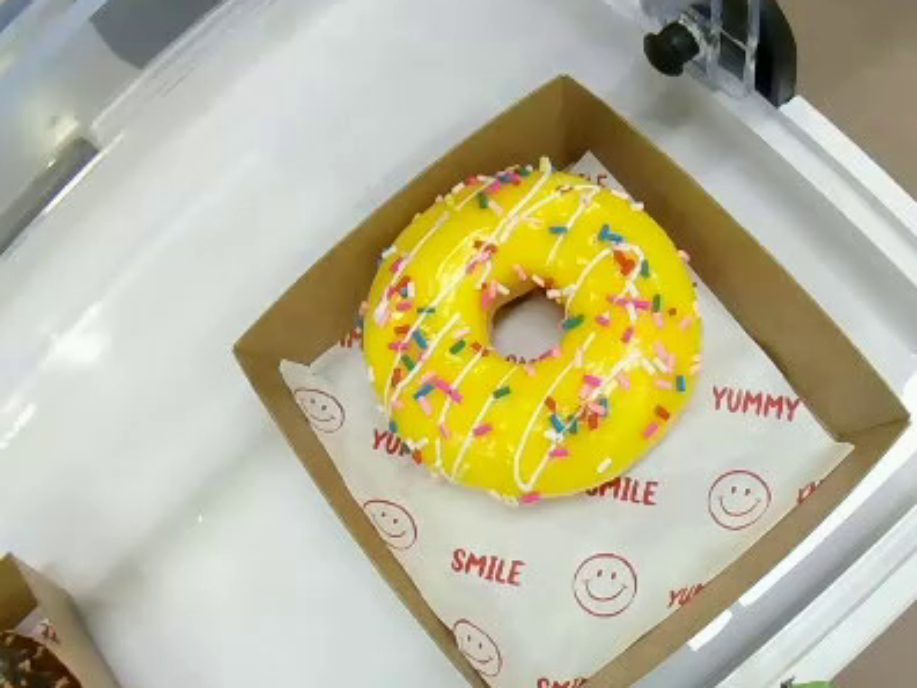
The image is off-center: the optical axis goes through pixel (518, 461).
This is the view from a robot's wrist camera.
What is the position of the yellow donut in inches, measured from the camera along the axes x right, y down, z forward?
(0.4, -0.4, 8.3)
